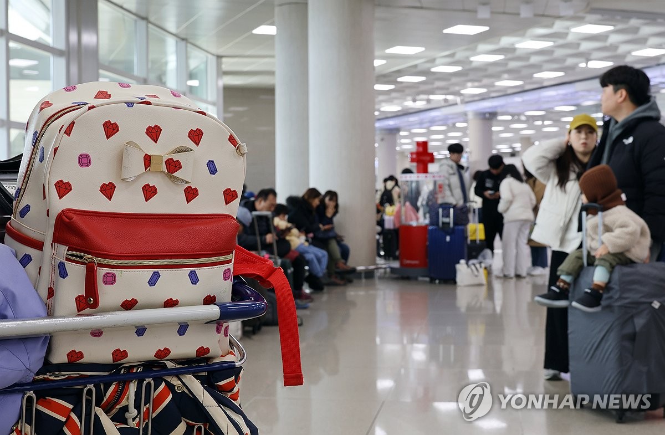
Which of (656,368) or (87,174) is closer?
(87,174)

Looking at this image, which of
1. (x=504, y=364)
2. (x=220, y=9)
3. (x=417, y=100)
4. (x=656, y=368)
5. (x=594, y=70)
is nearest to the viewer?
(x=656, y=368)

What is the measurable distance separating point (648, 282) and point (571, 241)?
70 cm

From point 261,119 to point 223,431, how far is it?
20.4 metres

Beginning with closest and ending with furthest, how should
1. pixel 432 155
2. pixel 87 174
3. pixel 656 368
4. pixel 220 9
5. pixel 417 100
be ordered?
pixel 87 174 < pixel 656 368 < pixel 432 155 < pixel 220 9 < pixel 417 100

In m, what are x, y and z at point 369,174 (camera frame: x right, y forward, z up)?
(0.55, 10.37, 0.64)

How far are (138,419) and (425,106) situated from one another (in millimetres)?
25338

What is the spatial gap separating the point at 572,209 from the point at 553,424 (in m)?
1.26

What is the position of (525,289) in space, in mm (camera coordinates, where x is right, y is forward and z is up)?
(2463, 8953, -921)

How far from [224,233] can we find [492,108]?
24.5 metres

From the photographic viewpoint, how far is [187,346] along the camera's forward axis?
143cm

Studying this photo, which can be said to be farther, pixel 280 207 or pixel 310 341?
pixel 280 207

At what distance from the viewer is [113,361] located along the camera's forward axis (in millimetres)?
1369

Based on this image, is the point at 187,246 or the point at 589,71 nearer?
the point at 187,246

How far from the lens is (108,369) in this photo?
1387 millimetres

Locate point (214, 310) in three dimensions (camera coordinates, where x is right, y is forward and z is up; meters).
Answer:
(-0.23, 1.37, -0.18)

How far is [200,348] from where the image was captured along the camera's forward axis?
1.45 m

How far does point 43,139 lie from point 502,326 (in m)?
5.47

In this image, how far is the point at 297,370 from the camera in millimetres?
1521

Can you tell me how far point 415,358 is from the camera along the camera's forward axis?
4953 mm

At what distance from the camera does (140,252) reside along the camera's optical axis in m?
1.35

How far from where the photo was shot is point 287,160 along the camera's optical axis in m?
12.5

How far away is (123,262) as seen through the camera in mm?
1329
